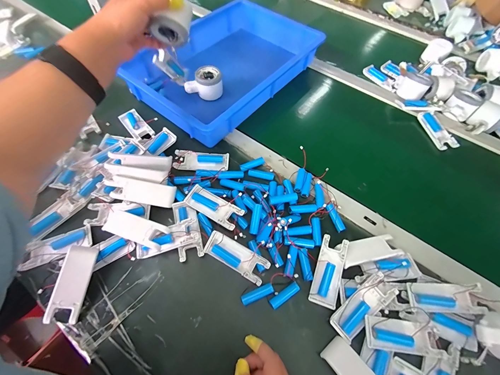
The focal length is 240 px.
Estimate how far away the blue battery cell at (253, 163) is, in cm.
48.3
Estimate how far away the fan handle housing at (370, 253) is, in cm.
39.4
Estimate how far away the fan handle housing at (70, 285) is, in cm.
35.4
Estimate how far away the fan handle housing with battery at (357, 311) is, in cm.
35.1
